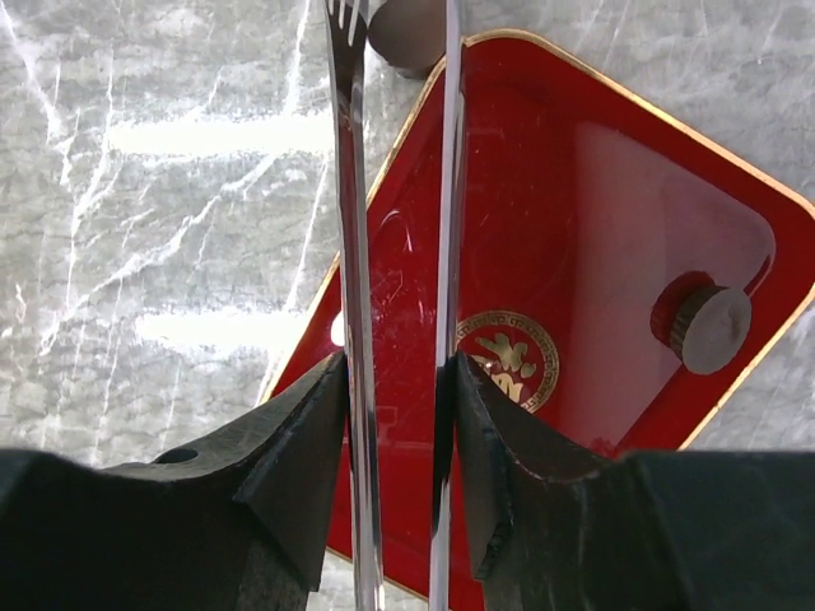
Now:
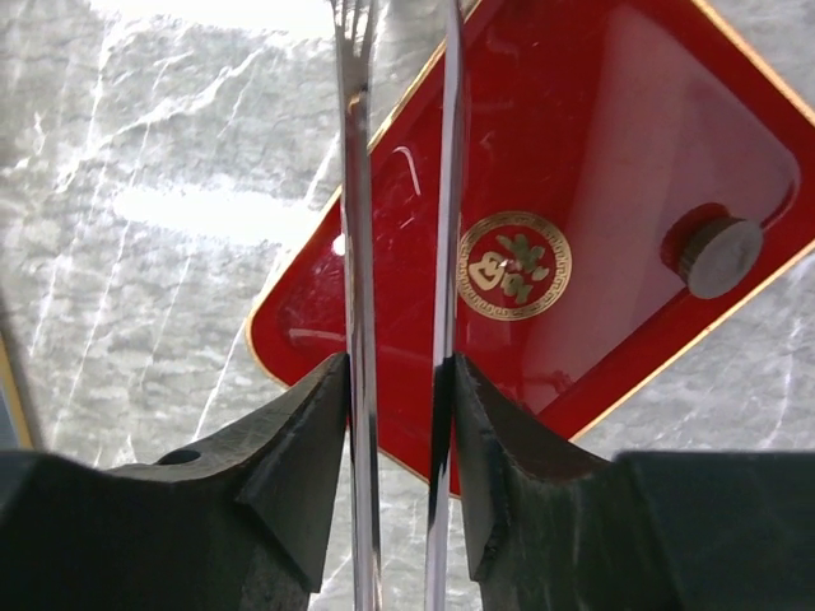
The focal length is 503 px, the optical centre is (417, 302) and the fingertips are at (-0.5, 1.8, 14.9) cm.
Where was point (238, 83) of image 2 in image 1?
[201, 229]
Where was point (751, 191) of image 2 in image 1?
[729, 257]
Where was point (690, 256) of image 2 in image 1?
[679, 331]
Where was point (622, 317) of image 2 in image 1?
[621, 406]
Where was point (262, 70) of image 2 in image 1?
[222, 214]
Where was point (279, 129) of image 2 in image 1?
[244, 266]
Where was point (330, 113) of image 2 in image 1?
[291, 244]
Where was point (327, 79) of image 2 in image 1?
[284, 213]
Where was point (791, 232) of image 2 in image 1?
[780, 292]
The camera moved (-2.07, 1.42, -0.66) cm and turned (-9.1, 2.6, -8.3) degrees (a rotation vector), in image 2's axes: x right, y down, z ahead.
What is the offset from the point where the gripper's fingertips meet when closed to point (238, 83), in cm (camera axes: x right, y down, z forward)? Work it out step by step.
In image 1: (201, 229)
Lens distortion: small
Without the rotation = (201, 229) rotated by (9.1, -2.6, 8.3) degrees = (183, 108)
Disparity in x = 183 − 238 = -55 px
Pixels from centre = 183 − 417 = -234 px
Depth = (focal length × move right − pixels from centre × move ahead) / disparity = (503 × (-2.07) − (-234) × (-0.66)) / (-55) = (-1041.21 − 154.44) / (-55) = -1195.65 / (-55) = 21.7 cm
Right of the camera = (x − centre x) × depth / focal length = (238 − 417) × 21.7 / 503 = -7.7 cm
Down from the camera = (y − centre y) × depth / focal length = (83 − 302) × 21.7 / 503 = -9.4 cm
Offset = (right, down, depth) − fingertips = (-7.7, -9.4, 21.7) − (-0.5, 1.8, 14.9) = (-7.2, -11.2, 6.8) cm
Between the fingers? no
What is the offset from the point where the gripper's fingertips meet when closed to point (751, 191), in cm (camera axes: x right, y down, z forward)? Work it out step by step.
In image 1: (729, 257)
Lens distortion: small
Without the rotation = (729, 257) rotated by (9.1, -2.6, 8.3) degrees = (713, 221)
Disparity in x = 713 − 751 = -38 px
Pixels from centre = 713 − 417 = 296 px
Depth = (focal length × move right − pixels from centre × move ahead) / disparity = (503 × (-2.07) − 296 × (-0.66)) / (-38) = (-1041.21 − (-195.36)) / (-38) = -845.85 / (-38) = 22.3 cm
Right of the camera ≈ 15.1 cm
Down from the camera ≈ -5.0 cm
Offset = (right, down, depth) − fingertips = (15.1, -5.0, 22.3) − (-0.5, 1.8, 14.9) = (15.6, -6.8, 7.4) cm
Between the fingers? no
